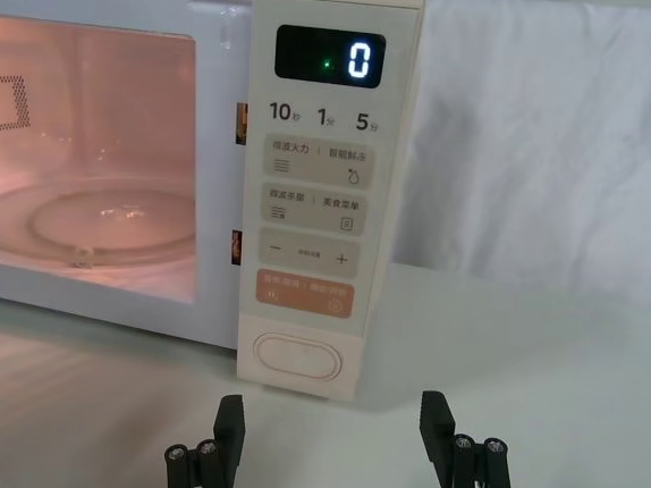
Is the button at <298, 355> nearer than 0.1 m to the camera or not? No.
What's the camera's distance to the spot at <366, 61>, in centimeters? 21.5 cm from the camera.
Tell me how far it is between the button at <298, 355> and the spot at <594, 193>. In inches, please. approx 18.5 in
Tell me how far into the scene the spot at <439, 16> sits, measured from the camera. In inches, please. 20.9 in from the camera.
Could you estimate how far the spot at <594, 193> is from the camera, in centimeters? 56.5 cm or so.
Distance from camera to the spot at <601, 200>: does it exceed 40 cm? Yes.
